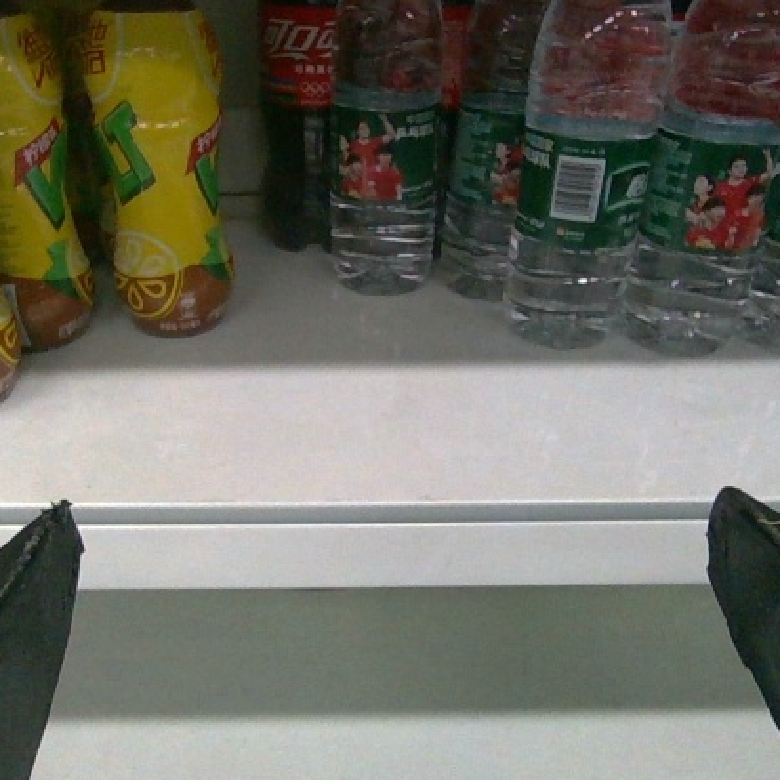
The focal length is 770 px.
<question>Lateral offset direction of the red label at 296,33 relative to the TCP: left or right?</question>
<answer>Left, that's it.</answer>
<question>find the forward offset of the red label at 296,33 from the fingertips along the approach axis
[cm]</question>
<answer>The red label at 296,33 is 42.1 cm ahead.</answer>
